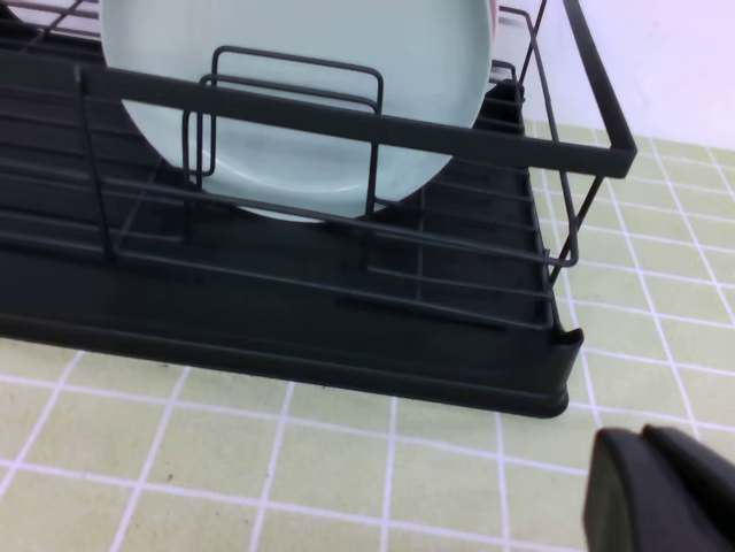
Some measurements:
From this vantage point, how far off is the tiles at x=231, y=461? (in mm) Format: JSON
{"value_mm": 280}
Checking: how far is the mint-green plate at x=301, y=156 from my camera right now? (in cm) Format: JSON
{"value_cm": 37.5}
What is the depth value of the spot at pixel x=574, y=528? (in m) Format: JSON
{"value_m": 0.281}
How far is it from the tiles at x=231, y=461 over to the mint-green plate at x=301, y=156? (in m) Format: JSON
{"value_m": 0.171}
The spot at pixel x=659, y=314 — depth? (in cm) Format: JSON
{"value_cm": 39.5}
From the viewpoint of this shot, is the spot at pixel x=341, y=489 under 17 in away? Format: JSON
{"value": true}
